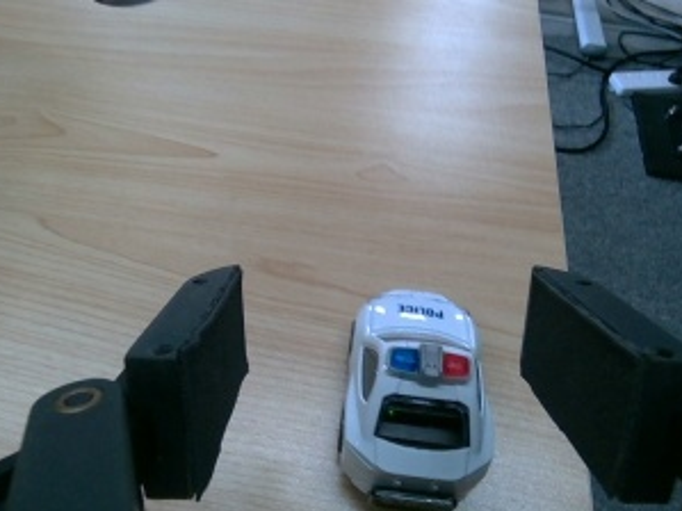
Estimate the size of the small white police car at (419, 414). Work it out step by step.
Physical size ≈ 6.4 cm
Edges: (409, 508), (433, 295)
Apparent size = sqrt((433 - 409)^2 + (508 - 295)^2) = 214 px
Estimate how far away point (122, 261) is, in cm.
18.5
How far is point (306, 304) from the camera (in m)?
0.178
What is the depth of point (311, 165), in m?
0.218
